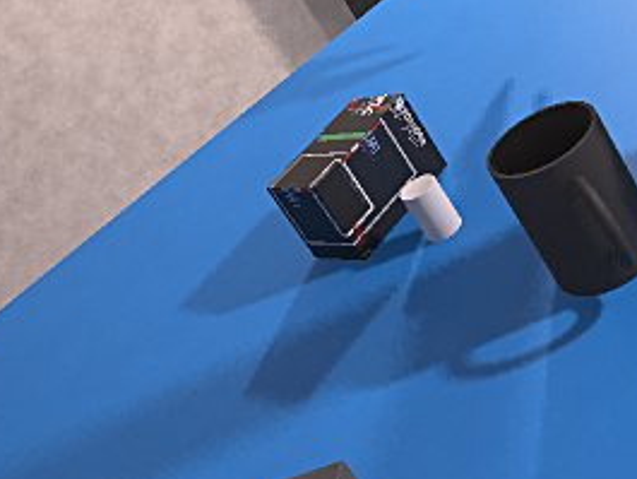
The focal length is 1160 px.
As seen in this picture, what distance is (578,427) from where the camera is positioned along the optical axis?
2.088ft

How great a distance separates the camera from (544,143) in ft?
2.43

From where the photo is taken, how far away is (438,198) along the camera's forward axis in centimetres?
86.4

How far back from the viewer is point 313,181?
2.947 feet

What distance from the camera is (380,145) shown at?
927mm

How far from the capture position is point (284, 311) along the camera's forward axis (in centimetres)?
93.0

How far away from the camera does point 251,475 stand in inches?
30.75
